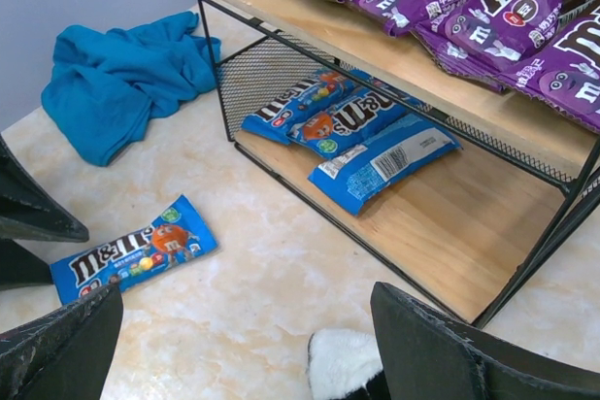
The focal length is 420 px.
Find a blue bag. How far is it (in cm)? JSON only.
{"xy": [382, 160], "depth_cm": 36.2}
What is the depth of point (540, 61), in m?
0.188
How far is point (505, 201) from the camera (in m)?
0.350
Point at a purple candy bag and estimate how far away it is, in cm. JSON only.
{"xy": [573, 77], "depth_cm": 18.1}
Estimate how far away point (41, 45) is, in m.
0.563
